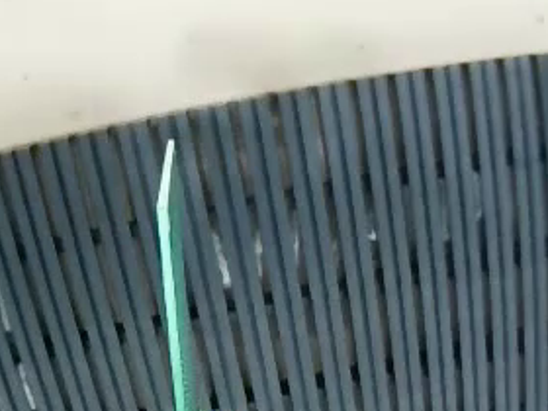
<question>depth from camera for the rack located at <427, 271></question>
<answer>Approximately 29.3 centimetres.</answer>
<question>Is point <255, 63> nearer than 20 centimetres to the camera or not?</question>
<answer>Nope.</answer>
<question>Report the depth value at point <229, 259>.</question>
<answer>Approximately 28.5 centimetres.</answer>
<question>Give the depth of point <359, 292> relative to the camera.</question>
<answer>Approximately 29.4 centimetres.</answer>
